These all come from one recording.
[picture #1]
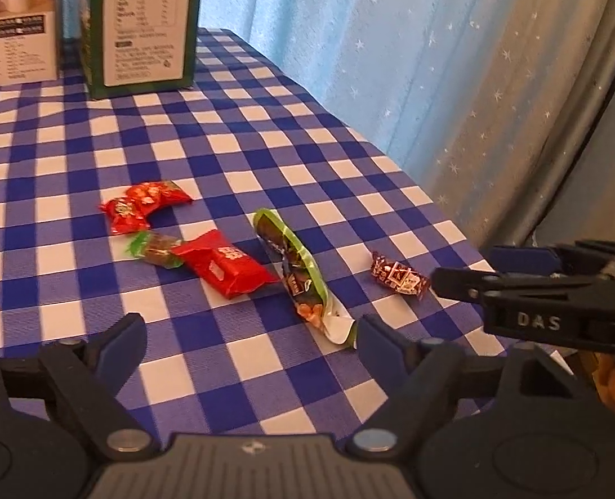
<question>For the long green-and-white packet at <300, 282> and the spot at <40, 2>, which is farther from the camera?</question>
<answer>the spot at <40, 2></answer>
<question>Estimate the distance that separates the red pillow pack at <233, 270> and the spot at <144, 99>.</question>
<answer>approx. 11.2 inches</answer>
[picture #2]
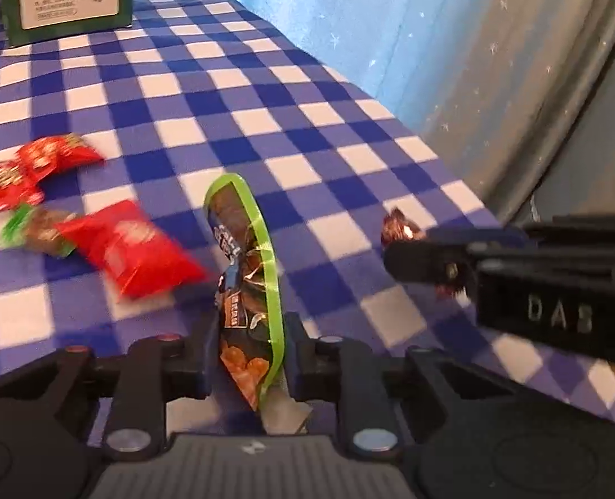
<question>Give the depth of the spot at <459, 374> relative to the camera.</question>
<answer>approx. 3.4 inches</answer>
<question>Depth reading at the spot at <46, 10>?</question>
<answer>approx. 10.7 inches</answer>
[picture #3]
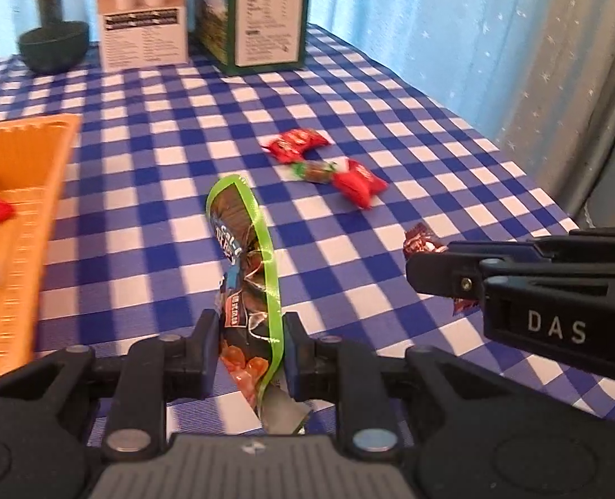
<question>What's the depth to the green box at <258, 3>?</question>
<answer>approx. 19.1 inches</answer>
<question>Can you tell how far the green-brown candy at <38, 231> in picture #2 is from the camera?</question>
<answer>approx. 6.5 inches</answer>
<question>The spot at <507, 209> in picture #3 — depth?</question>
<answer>approx. 16.3 inches</answer>
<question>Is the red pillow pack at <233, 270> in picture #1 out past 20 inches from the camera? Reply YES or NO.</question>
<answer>NO</answer>
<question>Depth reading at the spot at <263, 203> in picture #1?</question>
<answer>approx. 13.8 inches</answer>
